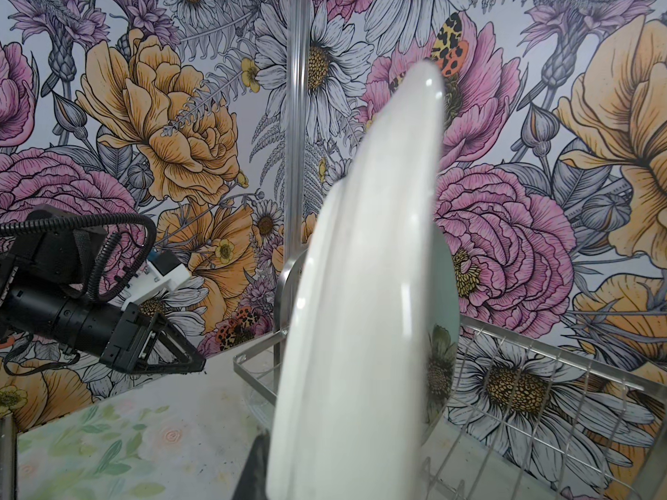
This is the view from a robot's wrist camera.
Estimate, in the real 3D scene, the distance from the point at (497, 36) to the point at (580, 327).
(A) 823 millimeters
(B) 456 millimeters
B
Estimate, in the real 3D scene, the distance from the point at (514, 387) to the point at (659, 124).
(A) 421 millimeters
(B) 602 millimeters
A
Estimate, in the real 3D scene, the distance from the point at (212, 92) to the point at (475, 275).
(A) 679 millimeters
(B) 1478 millimeters
A
From this vantage point, how far off is the point at (497, 36)?
(A) 579 millimeters
(B) 331 millimeters
(C) 1013 millimeters
A
Check whether the distance from the camera to the point at (580, 327) exceeds 880 millimeters.
(A) No
(B) Yes
A
Do you think the point at (475, 275) or the point at (546, 155) is closer to the camera?
(A) the point at (546, 155)
(B) the point at (475, 275)
A
